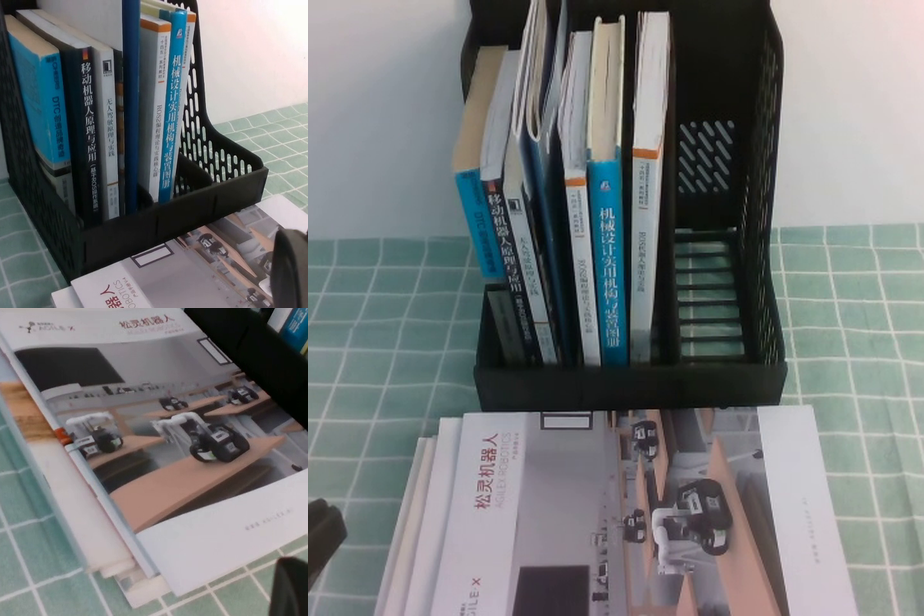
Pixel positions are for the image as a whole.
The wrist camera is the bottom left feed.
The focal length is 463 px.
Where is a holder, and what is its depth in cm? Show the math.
Pixel: (278, 364)
Edge pixels: (263, 389), (298, 352)
Apparent size = √((298 - 263)² + (389 - 352)²) = 51 px
Real size ≈ 5.1 cm
Depth = focal length · real size / apparent size = 463 · 5.1 / 51 = 46.3 cm
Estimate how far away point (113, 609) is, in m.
0.299
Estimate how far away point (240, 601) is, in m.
0.326
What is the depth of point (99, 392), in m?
0.391
